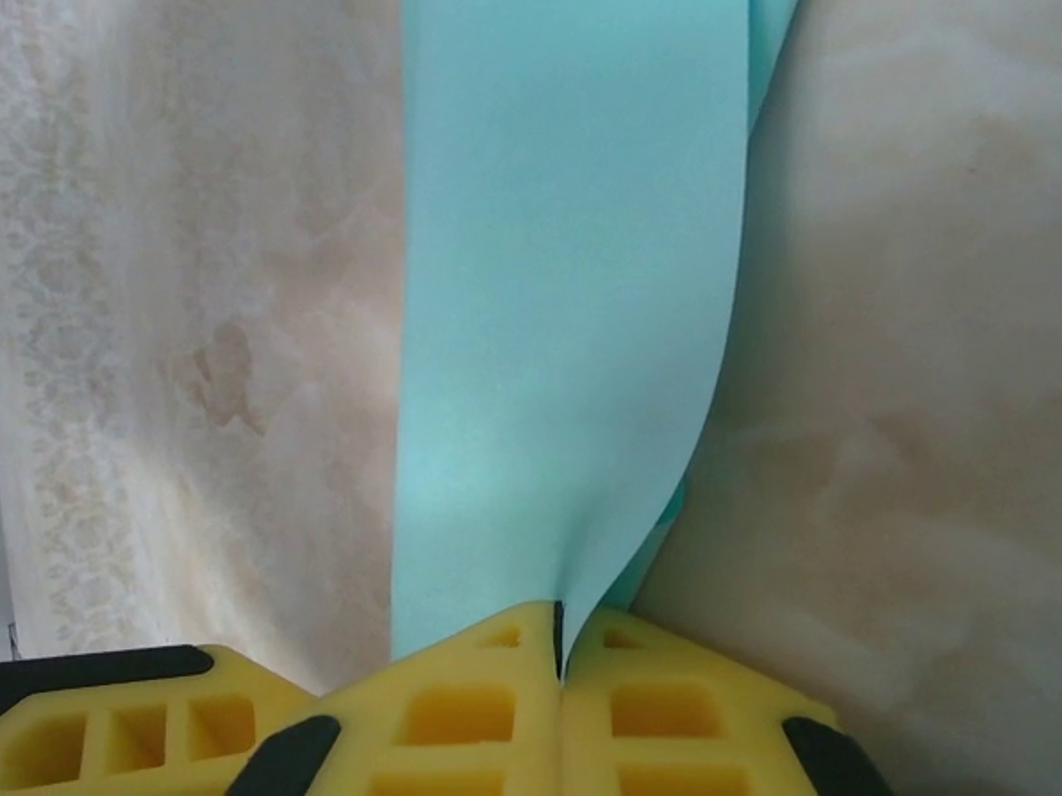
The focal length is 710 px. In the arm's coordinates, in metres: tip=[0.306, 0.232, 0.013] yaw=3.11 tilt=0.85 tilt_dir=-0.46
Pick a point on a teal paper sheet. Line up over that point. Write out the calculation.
Teal paper sheet: pixel (586, 74)
Going straight down, the gripper lands at: (583, 631)
Offset right in the picture: about 0.007 m
Offset up in the picture: about 0.070 m
Picture right, in the arm's axes = (cos(yaw), sin(yaw)) = (cos(3.11), sin(3.11)) = (-1.000, 0.032)
Picture up, in the arm's axes = (-sin(yaw), cos(yaw)) = (-0.032, -1.000)
Move = offset right * picture right + offset up * picture up = 0.007 * (-1.000, 0.032) + 0.070 * (-0.032, -1.000) = (-0.009, -0.070) m
New position = tip + move = (0.306, 0.232) + (-0.009, -0.070) = (0.297, 0.162) m
Length of the move = sqrt((-0.009)^2 + (-0.070)^2) = 0.071 m
Lined up to begin with (within 0.02 m)? 0.071 >= 0.02, so no
